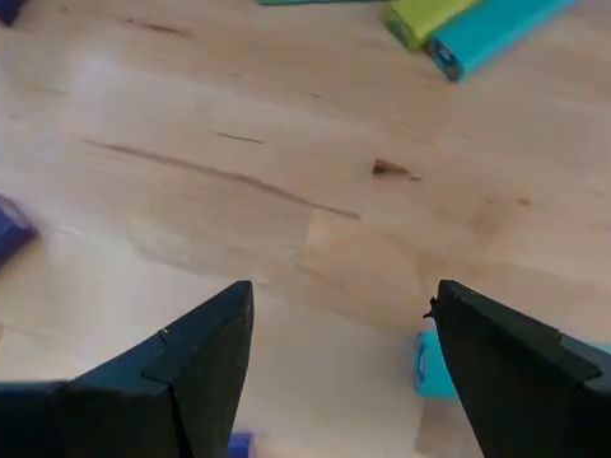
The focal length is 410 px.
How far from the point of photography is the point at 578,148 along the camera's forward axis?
0.20 m

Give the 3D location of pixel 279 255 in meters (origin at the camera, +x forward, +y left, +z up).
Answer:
(0.197, 0.012, -0.012)

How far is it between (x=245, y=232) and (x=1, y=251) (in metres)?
0.11

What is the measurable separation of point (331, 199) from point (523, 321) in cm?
12.9

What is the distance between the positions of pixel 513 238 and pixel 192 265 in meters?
0.15

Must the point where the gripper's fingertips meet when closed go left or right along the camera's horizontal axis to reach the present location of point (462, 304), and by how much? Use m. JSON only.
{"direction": "right", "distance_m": 0.022}

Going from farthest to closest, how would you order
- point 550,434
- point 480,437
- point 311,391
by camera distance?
1. point 311,391
2. point 480,437
3. point 550,434

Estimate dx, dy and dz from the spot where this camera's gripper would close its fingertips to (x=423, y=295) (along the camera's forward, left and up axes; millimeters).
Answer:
(84, -43, -12)

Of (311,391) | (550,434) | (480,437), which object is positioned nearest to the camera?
(550,434)

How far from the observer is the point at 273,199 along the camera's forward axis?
200 millimetres

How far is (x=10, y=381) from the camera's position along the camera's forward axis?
187mm

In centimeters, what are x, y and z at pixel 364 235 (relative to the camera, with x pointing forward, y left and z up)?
(19.9, -2.9, -0.3)

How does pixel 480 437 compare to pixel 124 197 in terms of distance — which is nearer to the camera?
pixel 480 437

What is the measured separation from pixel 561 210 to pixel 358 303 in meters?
0.11

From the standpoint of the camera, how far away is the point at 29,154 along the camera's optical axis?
0.21 meters

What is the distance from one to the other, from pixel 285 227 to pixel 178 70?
3.88 inches

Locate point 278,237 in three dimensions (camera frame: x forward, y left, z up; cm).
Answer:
(19.8, 1.3, -0.4)

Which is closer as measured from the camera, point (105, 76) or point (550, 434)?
point (550, 434)

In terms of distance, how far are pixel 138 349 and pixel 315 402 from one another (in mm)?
133

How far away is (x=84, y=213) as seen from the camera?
200mm

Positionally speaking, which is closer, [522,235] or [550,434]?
[550,434]

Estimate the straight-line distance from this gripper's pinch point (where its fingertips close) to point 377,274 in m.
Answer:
0.09

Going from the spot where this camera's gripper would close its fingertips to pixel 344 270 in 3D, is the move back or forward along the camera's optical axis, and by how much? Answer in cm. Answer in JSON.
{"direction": "forward", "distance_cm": 8.7}

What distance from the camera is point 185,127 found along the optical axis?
20.7cm

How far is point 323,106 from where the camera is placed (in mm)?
208

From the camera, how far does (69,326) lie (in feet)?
0.62

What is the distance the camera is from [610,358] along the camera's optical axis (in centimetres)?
6.5
